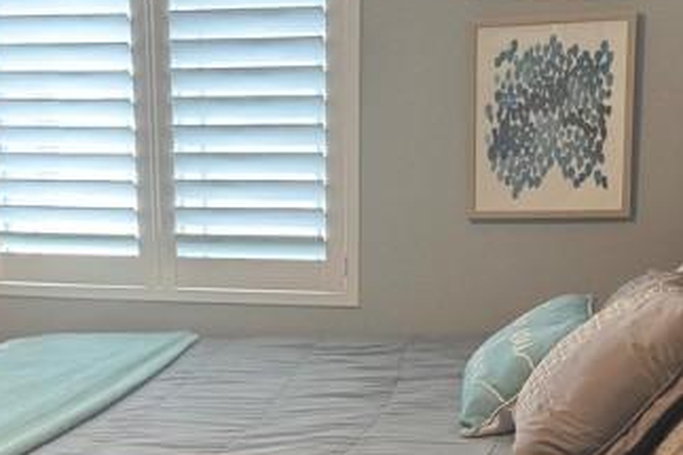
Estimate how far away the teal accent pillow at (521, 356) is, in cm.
201.8
